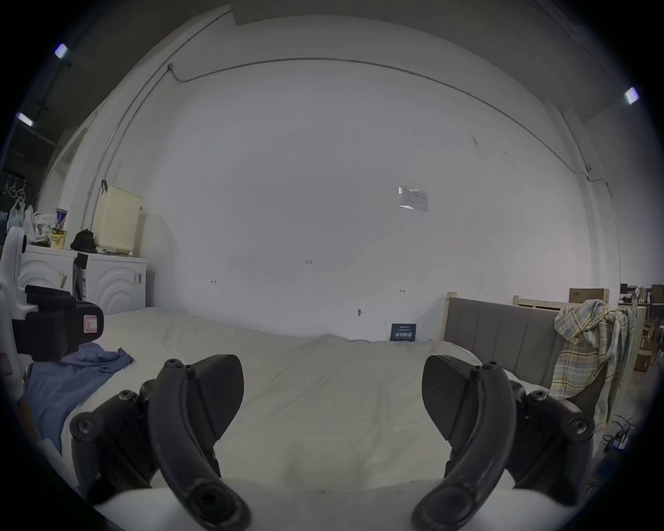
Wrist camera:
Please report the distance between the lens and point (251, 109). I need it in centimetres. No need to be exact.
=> About 127 centimetres.
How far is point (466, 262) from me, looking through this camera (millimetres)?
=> About 1229 millimetres.
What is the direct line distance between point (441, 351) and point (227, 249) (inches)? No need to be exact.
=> About 57 inches.
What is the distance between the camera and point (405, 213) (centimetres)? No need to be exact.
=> About 124 centimetres.
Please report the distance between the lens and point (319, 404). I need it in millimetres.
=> About 470 millimetres.
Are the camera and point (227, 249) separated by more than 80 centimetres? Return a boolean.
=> True
